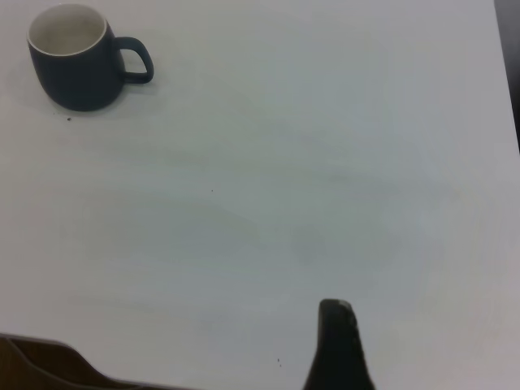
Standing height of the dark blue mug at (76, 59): 10 centimeters
